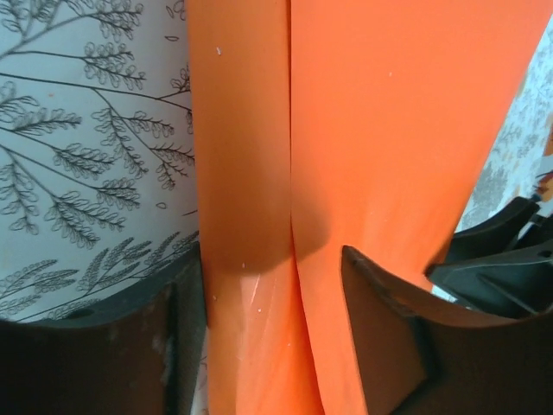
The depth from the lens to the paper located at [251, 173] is 0.124 meters.
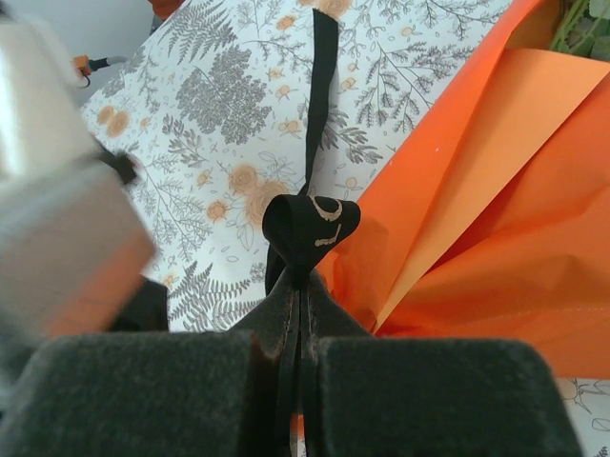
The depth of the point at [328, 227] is 0.128 meters.
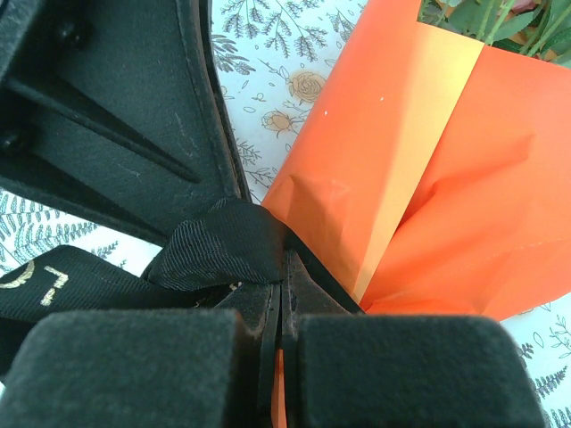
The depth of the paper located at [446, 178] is 0.175 meters.
